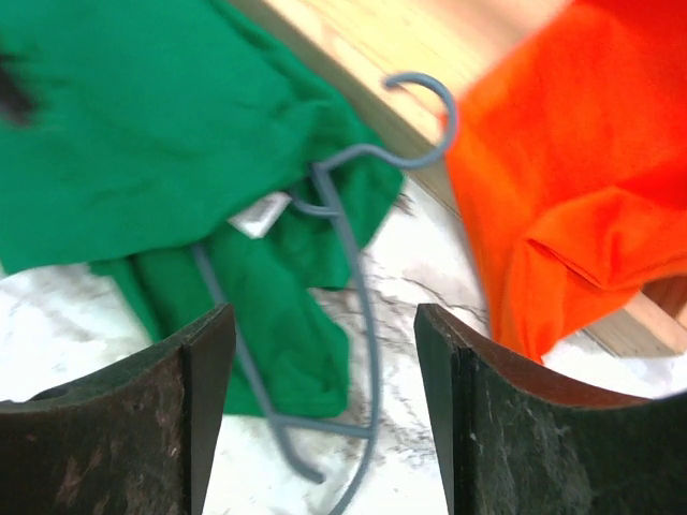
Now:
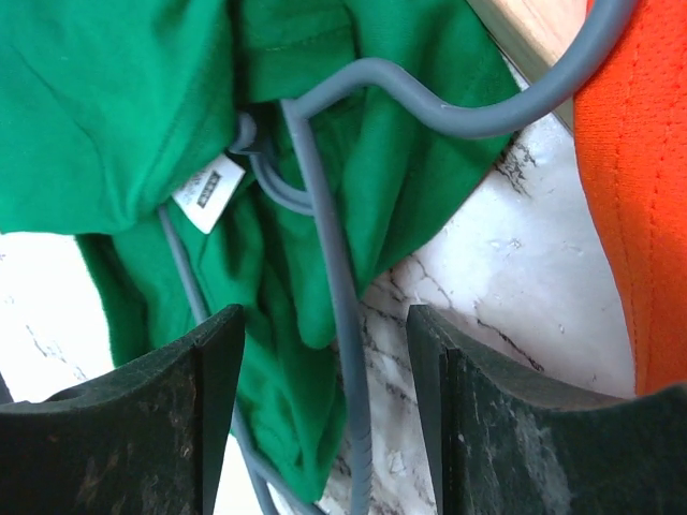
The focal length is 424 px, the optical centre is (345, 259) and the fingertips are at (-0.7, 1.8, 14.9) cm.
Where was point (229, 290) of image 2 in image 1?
[272, 272]
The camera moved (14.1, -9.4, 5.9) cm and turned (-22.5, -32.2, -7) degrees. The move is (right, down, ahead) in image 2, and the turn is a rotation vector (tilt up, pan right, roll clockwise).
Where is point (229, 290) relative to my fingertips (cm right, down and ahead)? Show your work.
Same point in image 1: (272, 272)
Lens distortion: small
Corrected for the turn = (272, 272) rotated by (22.5, 32.2, 7) degrees = (537, 94)
Shift in x = 537 − 229 = 308 px
Pixels from centre = 537 − 345 = 192 px
Depth = (focal length × move right − pixels from centre × move ahead) / shift = (424 × 14.1 − 192 × 5.9) / 308 = (5978.4 − 1132.8) / 308 = 4845.6 / 308 = 15.7 cm
Right of the camera = (x − centre x) × depth / focal length = (229 − 345) × 15.7 / 424 = -4.3 cm
Down from the camera = (y − centre y) × depth / focal length = (290 − 259) × 15.7 / 424 = 1.1 cm
From the fingertips = (right, down, depth) − fingertips = (-4.3, 1.1, 15.7) − (-0.7, 1.8, 14.9) = (-3.6, -0.7, 0.8) cm
Between the fingers? maybe
